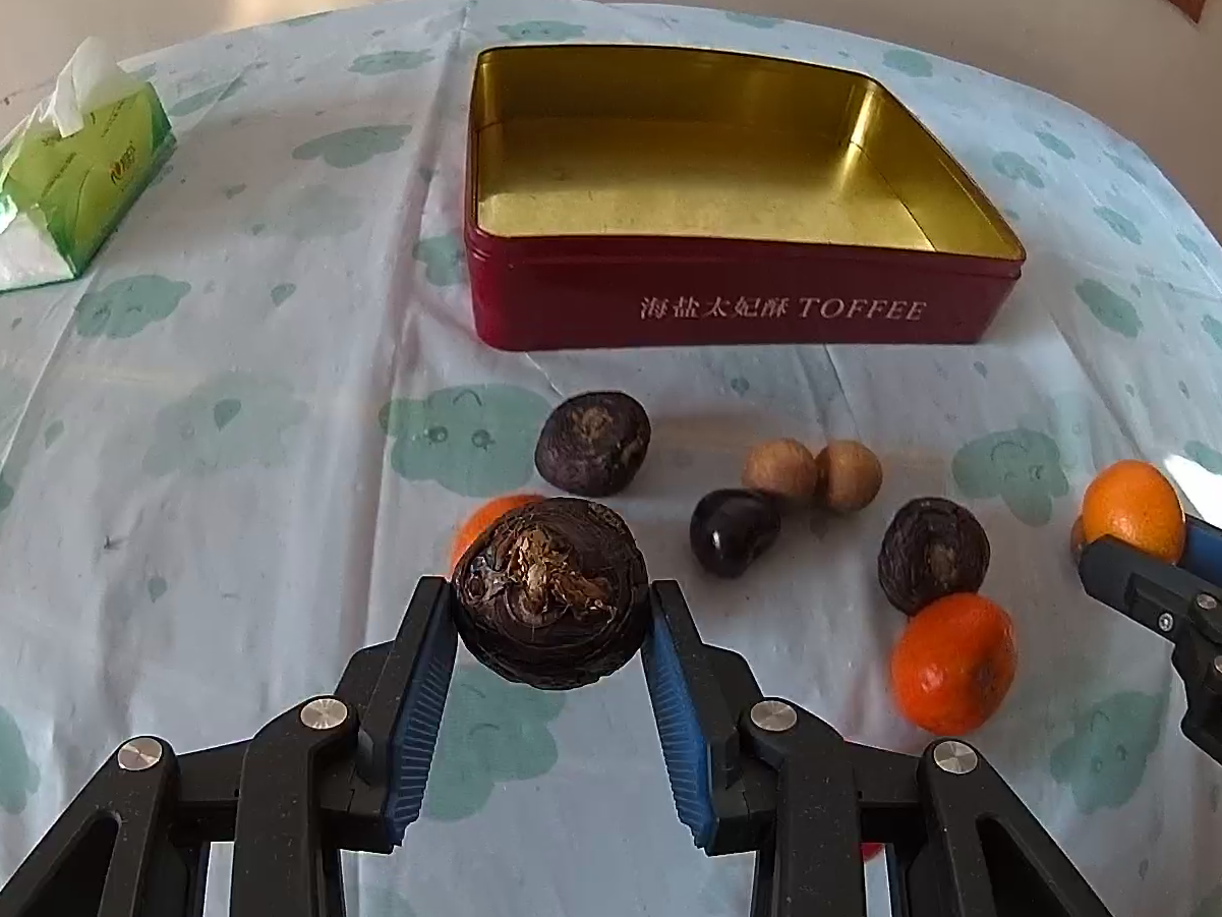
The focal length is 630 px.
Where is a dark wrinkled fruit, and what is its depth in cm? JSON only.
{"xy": [550, 589], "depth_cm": 10.5}
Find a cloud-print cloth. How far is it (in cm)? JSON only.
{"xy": [137, 498], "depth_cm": 19.2}
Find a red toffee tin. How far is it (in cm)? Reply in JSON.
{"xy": [652, 194], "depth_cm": 28.8}
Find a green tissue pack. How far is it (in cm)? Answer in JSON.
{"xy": [64, 181], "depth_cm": 23.9}
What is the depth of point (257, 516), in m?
0.190
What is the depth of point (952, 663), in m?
0.131
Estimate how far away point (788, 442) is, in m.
0.182
